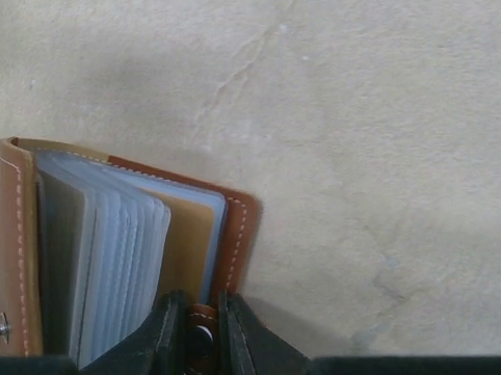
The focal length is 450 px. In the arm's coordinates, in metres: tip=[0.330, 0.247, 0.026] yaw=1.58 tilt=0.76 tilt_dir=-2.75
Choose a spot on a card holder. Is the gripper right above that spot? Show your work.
Card holder: at (228, 225)
Where the gripper would land: (206, 284)
Gap right in the picture ≈ 0.004 m
Gap up in the picture ≈ 0.019 m
Picture right, in the arm's axes = (cos(yaw), sin(yaw)) = (cos(1.58), sin(1.58)) = (-0.009, 1.000)
Picture up, in the arm's axes = (-sin(yaw), cos(yaw)) = (-1.000, -0.009)
Move = gap right × picture right + gap up × picture up = 0.004 × (-0.009, 1.000) + 0.019 × (-1.000, -0.009) = (-0.019, 0.004) m
Target = tip + move = (0.330, 0.247) + (-0.019, 0.004) = (0.311, 0.251) m
Distance to move = √((-0.019)² + 0.004²) = 0.019 m
Lined up (within 0.02 m)? 0.019 < 0.02, so yes
